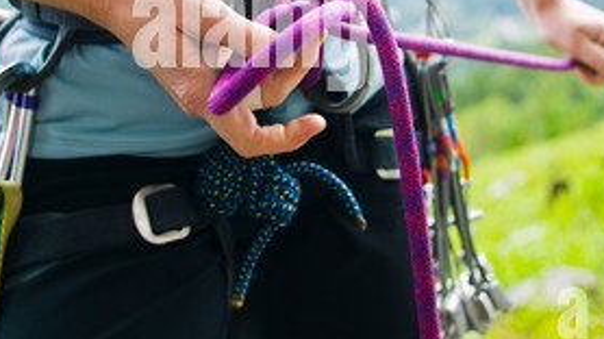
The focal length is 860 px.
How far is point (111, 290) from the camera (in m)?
0.675
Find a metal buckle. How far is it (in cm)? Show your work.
Position in the image: (146, 218)
Edge pixels: (137, 192), (168, 242)
Apparent span = √((168 - 137)² + (242 - 192)²) = 59 px
Physical span ≈ 4.6 cm
Depth = focal length × physical span / apparent span = 860 × 4.6 / 59 = 67.1 cm
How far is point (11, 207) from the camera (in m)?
0.669
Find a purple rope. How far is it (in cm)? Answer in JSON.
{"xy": [396, 92], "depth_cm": 60.5}
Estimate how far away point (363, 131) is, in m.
0.794
